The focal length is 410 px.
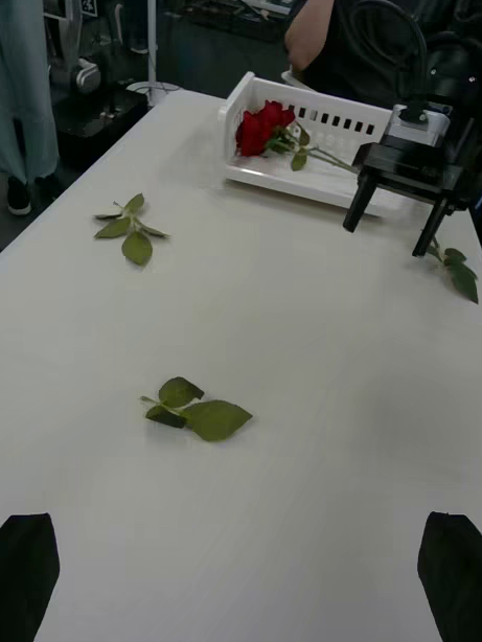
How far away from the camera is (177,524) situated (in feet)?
1.172

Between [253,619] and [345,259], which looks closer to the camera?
[253,619]

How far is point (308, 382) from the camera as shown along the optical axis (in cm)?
48.2

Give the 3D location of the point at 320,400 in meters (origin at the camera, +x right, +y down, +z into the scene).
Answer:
(0.090, 0.091, 0.466)

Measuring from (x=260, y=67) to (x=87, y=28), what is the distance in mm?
1819

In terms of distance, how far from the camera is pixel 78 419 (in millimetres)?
410

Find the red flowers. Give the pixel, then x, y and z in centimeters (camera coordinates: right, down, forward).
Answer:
(261, 128), at (4.1, -37.7, 79.9)

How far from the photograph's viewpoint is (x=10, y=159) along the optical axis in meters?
1.671

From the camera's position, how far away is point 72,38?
1944mm

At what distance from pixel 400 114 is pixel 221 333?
302 mm

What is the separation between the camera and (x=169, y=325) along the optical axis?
1.674 ft

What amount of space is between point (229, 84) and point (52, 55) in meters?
1.499

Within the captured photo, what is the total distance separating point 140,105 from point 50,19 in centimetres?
56.4

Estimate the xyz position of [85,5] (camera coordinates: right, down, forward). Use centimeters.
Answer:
(-71.3, -144.6, 186.4)

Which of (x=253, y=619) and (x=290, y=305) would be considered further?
(x=290, y=305)

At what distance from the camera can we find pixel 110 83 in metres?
2.394

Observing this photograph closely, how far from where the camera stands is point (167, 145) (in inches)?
32.59

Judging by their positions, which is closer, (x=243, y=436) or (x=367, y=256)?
(x=243, y=436)
